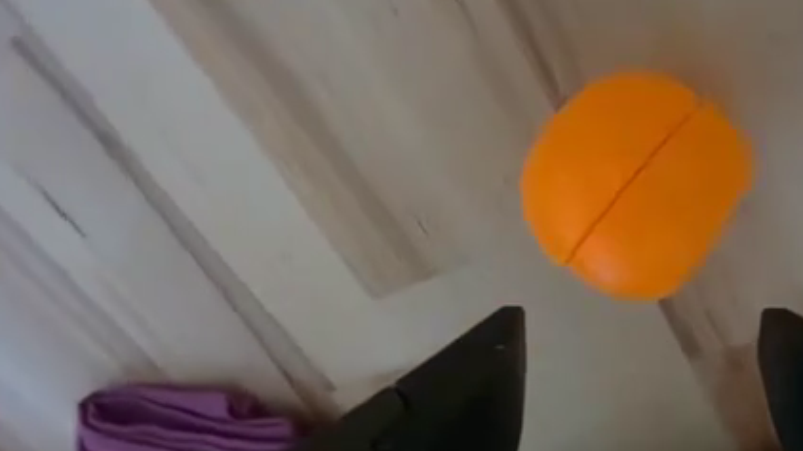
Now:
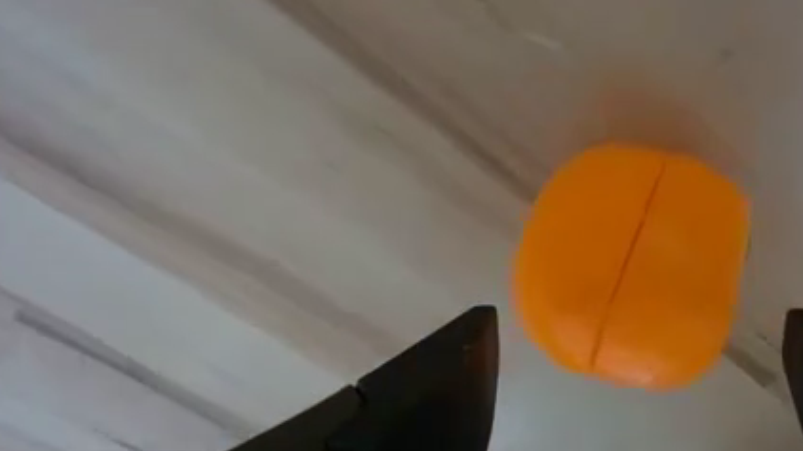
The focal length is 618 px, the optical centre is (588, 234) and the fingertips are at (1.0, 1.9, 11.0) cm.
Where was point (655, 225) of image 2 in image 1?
[672, 150]
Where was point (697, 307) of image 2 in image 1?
[687, 229]
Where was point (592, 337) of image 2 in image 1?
[583, 229]
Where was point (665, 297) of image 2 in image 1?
[665, 210]
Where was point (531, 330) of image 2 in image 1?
[529, 211]
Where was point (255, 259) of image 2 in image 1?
[286, 74]
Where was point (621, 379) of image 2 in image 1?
[593, 274]
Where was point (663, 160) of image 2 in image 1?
[695, 102]
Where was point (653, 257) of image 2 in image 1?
[667, 174]
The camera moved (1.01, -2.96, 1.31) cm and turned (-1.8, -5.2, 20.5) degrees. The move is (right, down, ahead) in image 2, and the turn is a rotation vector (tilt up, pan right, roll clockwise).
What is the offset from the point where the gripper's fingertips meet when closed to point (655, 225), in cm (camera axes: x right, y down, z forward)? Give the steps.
Same point in image 1: (672, 150)
Lens distortion: small
Without the rotation = (672, 150) rotated by (1.8, 5.2, -20.5) degrees = (690, 95)
Parallax in y = 95 - 225 = -130 px
Pixels from centre = 95 - 234 = -139 px
Depth = (focal length * move down - pixels from centre * move ahead) / parallax = (618 * (-2.96) - (-139) * 1.31) / (-130) = (-1829.28 - (-182.09)) / (-130) = -1647.19 / (-130) = 12.7 cm
Right of the camera = (x - centre x) * depth / focal length = (655 - 588) * 12.7 / 618 = 1.4 cm
Down from the camera = (y - centre y) * depth / focal length = (225 - 234) * 12.7 / 618 = -0.2 cm
Offset = (right, down, depth) - fingertips = (1.4, -0.2, 12.7) - (1.0, 1.9, 11.0) = (0.4, -2.1, 1.7) cm
Between the fingers? no
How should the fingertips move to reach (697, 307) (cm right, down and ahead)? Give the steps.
Same point in image 1: (687, 229)
Lens distortion: small
Without the rotation = (687, 229) rotated by (1.8, 5.2, -20.5) degrees = (733, 165)
Parallax in y = 165 - 307 = -142 px
Pixels from centre = 165 - 234 = -69 px
Depth = (focal length * move down - pixels from centre * move ahead) / parallax = (618 * (-2.96) - (-69) * 1.31) / (-142) = (-1829.28 - (-90.39)) / (-142) = -1738.89 / (-142) = 12.2 cm
Right of the camera = (x - centre x) * depth / focal length = (697 - 588) * 12.2 / 618 = 2.2 cm
Down from the camera = (y - centre y) * depth / focal length = (307 - 234) * 12.2 / 618 = 1.4 cm
Offset = (right, down, depth) - fingertips = (2.2, 1.4, 12.2) - (1.0, 1.9, 11.0) = (1.2, -0.5, 1.2) cm
Between the fingers? maybe
